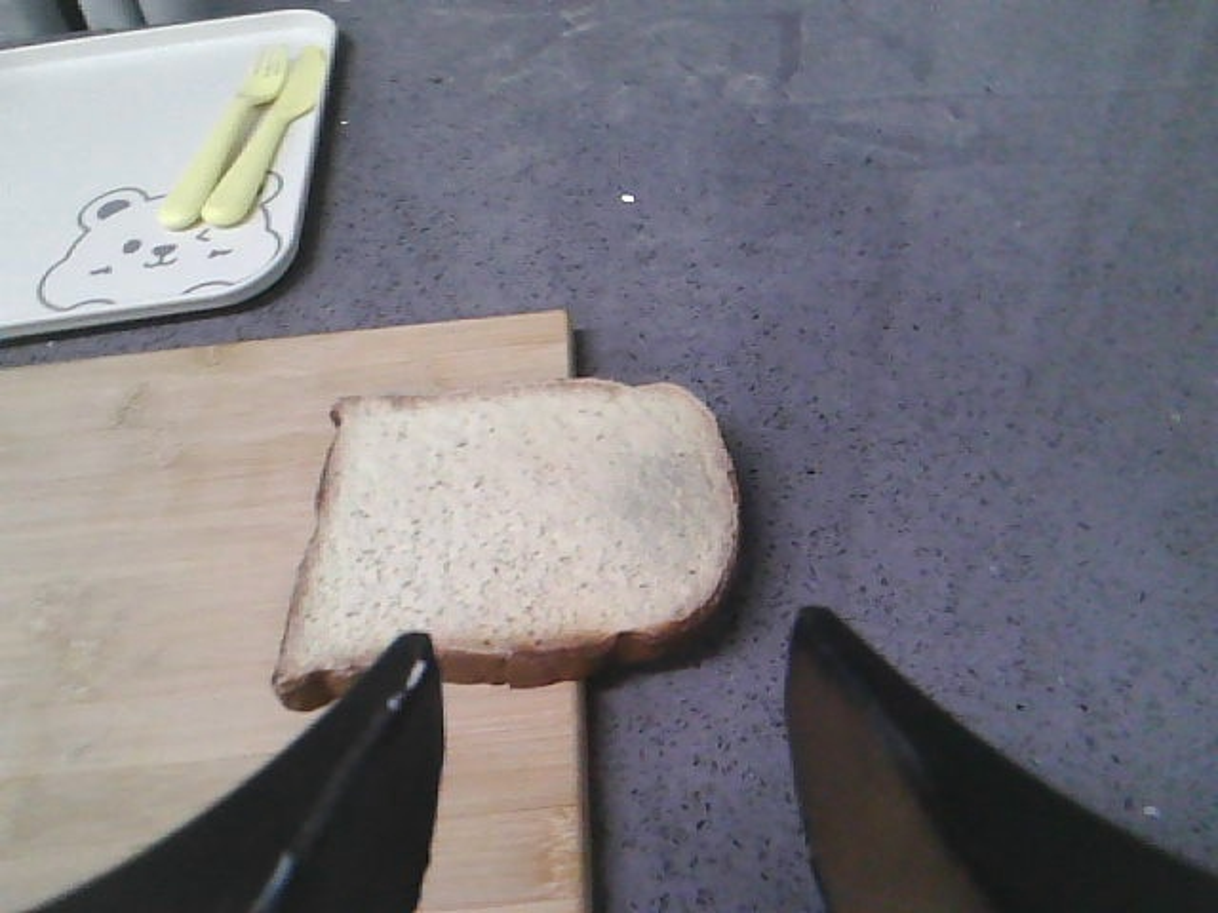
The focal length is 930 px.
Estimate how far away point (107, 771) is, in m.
0.278
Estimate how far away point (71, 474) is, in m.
0.353
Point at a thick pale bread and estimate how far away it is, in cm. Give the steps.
Pixel: (547, 527)
Edges: (307, 555), (738, 519)
Size in pixels = sqrt((738 - 307)^2 + (555 - 519)^2) = 433 px
True size ≈ 13.6 cm
Depth = focal length * true size / size in pixels = 930 * 13.6 / 433 = 29.2 cm
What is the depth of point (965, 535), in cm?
31.5
